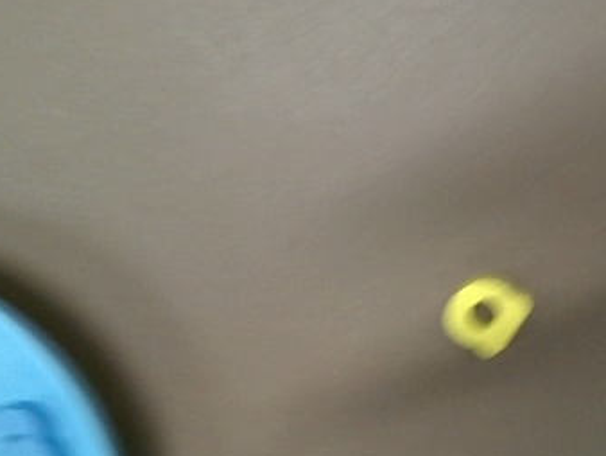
At what distance from the camera does the surface at (588, 130) appear (mm)?
Around 222 mm.
Taking depth into account, what's the distance between the surface at (119, 74) and the surface at (117, 171) (mm)?
Close to 34 mm.
Measure the straight-line distance from the surface at (54, 178) to the surface at (289, 72). I need it in mm.
Around 98 mm, point to point.
